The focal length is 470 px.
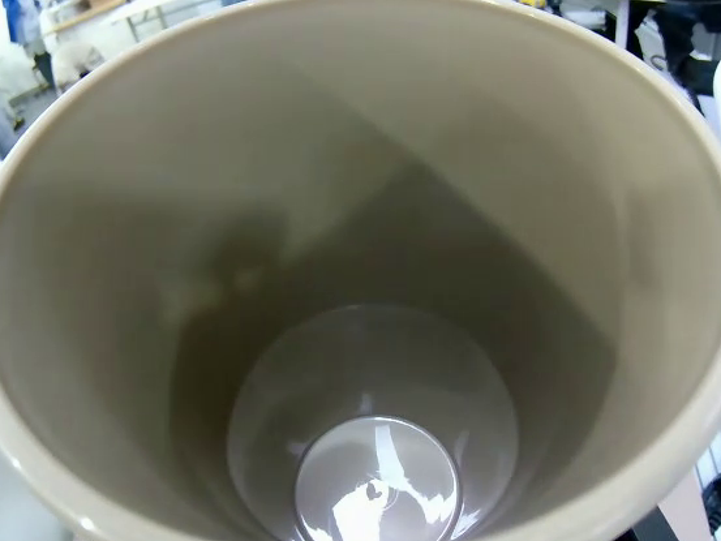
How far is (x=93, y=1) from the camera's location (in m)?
3.283

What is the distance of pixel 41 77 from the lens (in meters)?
3.971

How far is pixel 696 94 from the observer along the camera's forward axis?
1.463 meters

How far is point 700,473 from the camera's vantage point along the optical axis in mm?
439

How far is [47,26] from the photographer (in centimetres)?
330.1

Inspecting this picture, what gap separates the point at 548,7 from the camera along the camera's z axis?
1.551 m

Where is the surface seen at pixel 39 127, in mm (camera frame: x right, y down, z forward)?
(-67, -30, 80)

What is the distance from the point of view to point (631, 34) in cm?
176.5

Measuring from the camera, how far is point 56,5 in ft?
10.404

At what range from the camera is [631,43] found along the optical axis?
1.924m
